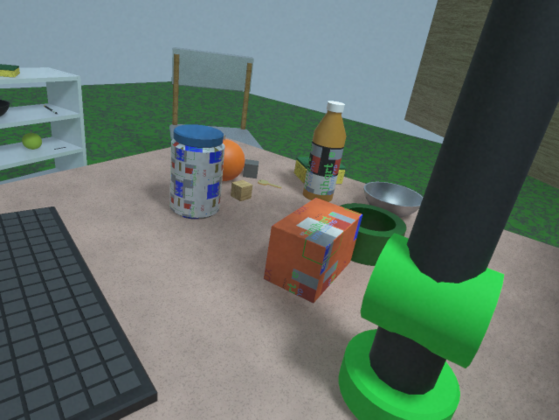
distance from camera to the cube @ 241,190: 670 mm.
d(the bottle @ 326,154, the cube @ 241,190): 163 mm.
the box @ 311,248 / point 490,221 distance: 206 mm.
